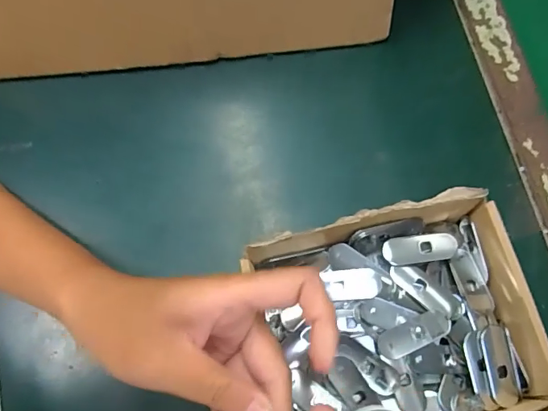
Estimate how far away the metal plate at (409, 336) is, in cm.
29.5
